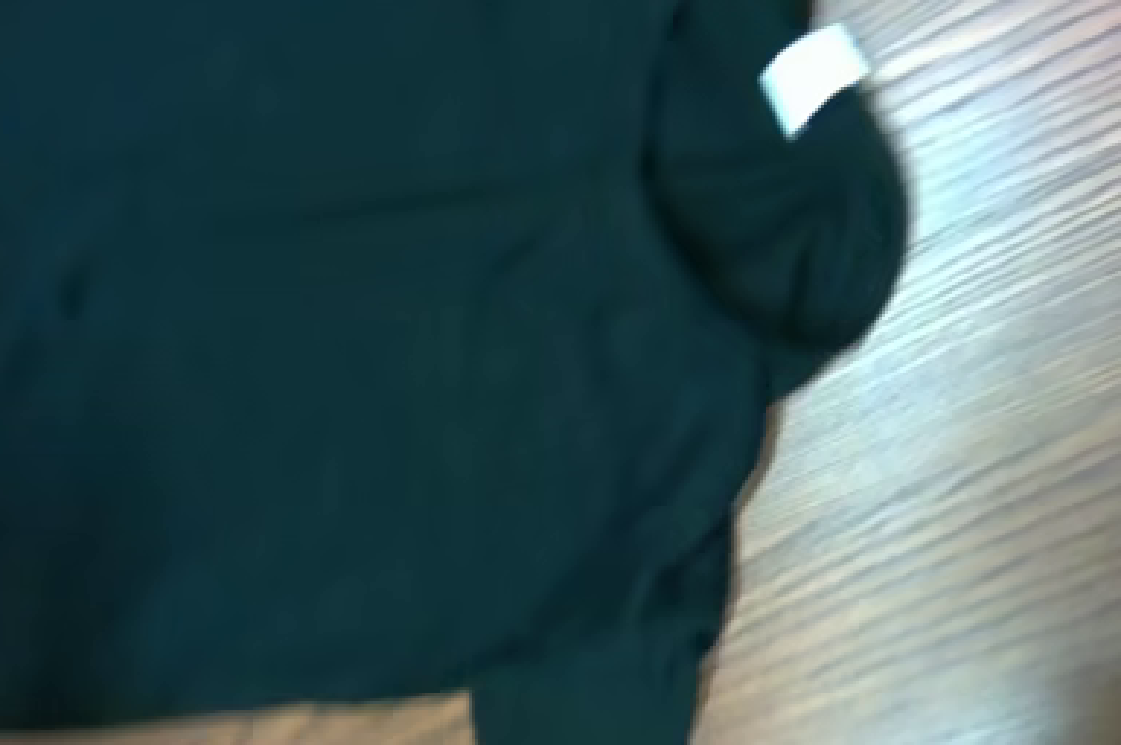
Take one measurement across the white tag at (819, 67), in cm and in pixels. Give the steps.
Physical size ≈ 3.9 cm
Opposite edges: (772, 108), (851, 40)
Size in pixels = √((851 - 772)² + (108 - 40)²) = 104 px
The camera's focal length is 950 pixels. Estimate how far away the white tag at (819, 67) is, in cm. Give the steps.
Distance = focal length × physical size / size in pixels = 950 × 3.9 / 104 = 35.6 cm
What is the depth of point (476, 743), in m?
0.469
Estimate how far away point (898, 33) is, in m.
0.363
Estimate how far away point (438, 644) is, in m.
0.470
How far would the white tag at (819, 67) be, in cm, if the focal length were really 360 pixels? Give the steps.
Distance = focal length × physical size / size in pixels = 360 × 3.9 / 104 = 13.5 cm
